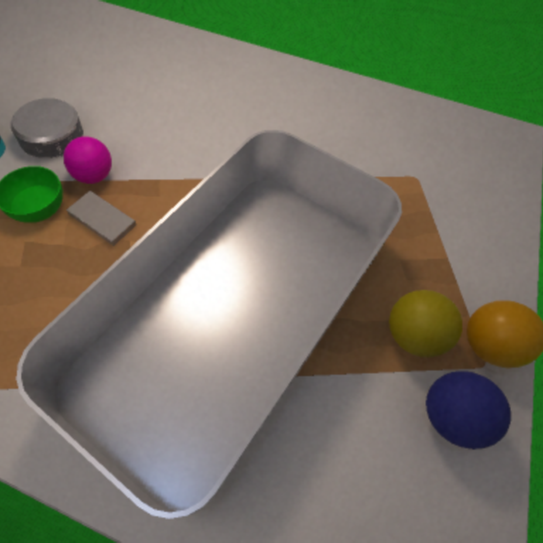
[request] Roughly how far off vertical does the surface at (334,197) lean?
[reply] approx. 0 degrees
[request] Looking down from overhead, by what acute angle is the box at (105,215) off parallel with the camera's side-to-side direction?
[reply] approx. 34 degrees
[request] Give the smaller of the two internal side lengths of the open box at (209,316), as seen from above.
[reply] approx. 7.1 inches
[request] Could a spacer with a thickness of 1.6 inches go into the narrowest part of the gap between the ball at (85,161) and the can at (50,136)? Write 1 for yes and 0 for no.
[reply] 0
